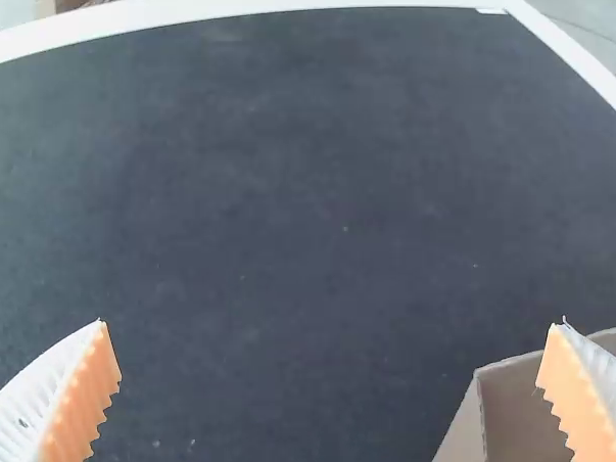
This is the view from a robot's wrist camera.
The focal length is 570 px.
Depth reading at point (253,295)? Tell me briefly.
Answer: From the viewpoint of this photo, point (253,295) is 0.442 metres away.
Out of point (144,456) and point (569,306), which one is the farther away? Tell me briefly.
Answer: Checking point (144,456) against point (569,306), the farther from the camera turns out to be point (569,306).
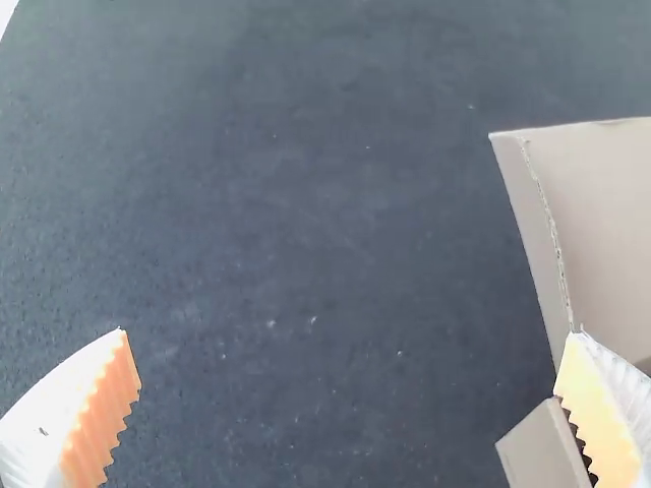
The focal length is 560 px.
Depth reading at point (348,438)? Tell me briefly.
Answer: From the viewpoint of this photo, point (348,438) is 0.299 metres away.
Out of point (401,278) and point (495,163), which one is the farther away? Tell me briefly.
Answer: Checking point (401,278) against point (495,163), the farther from the camera turns out to be point (495,163).
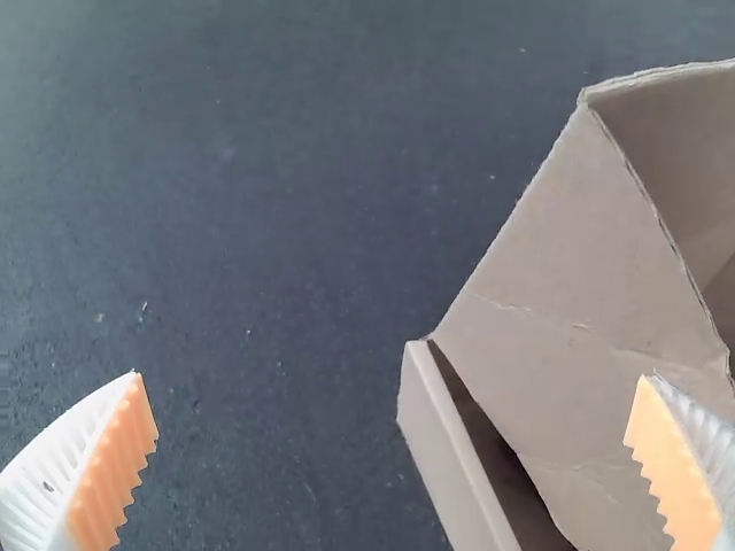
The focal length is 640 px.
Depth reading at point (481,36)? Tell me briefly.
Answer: From the viewpoint of this photo, point (481,36) is 0.402 metres away.
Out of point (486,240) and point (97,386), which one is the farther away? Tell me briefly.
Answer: Checking point (486,240) against point (97,386), the farther from the camera turns out to be point (486,240).
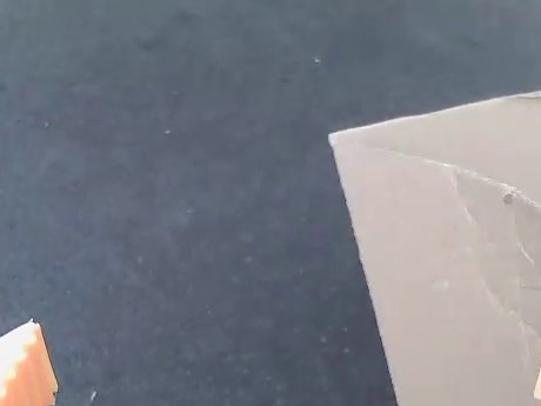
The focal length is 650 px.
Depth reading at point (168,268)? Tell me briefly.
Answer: From the viewpoint of this photo, point (168,268) is 0.306 metres away.
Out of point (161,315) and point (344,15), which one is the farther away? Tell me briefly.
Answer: Checking point (161,315) against point (344,15), the farther from the camera turns out to be point (344,15).
